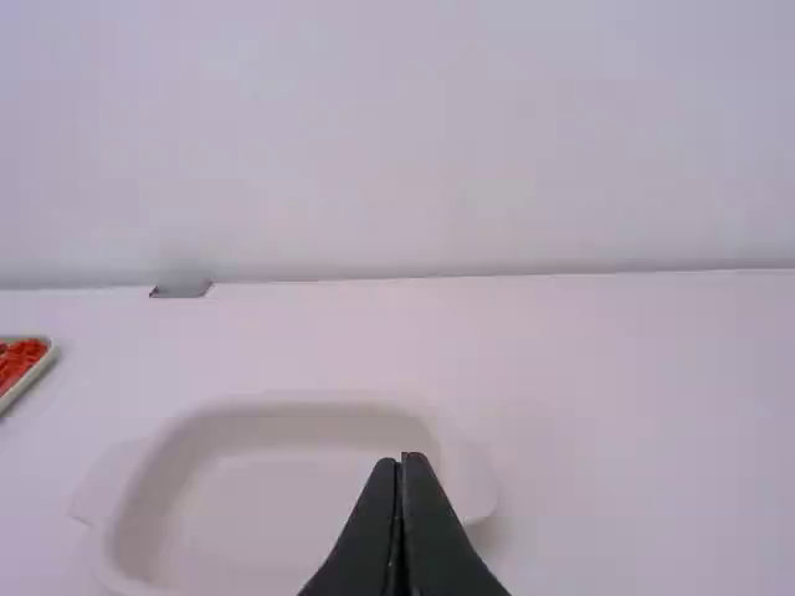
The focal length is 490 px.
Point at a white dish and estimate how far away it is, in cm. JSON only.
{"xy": [236, 502], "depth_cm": 31.4}
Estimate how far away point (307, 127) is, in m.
0.516
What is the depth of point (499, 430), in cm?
36.7
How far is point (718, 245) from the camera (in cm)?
59.1
